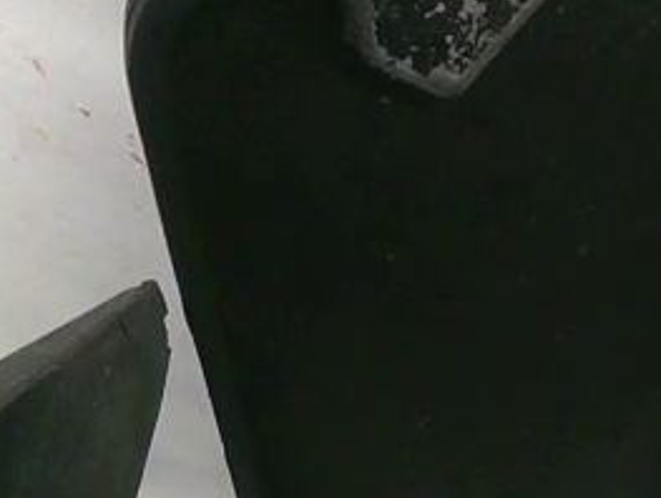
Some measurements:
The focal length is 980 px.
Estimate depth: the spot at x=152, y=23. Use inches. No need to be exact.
4 in
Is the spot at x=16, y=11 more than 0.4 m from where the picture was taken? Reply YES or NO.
NO
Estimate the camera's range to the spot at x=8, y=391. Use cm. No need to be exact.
11 cm
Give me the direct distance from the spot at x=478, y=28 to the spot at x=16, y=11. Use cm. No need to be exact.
17 cm
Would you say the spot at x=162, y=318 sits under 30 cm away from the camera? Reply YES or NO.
YES
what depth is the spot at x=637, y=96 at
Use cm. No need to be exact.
12 cm
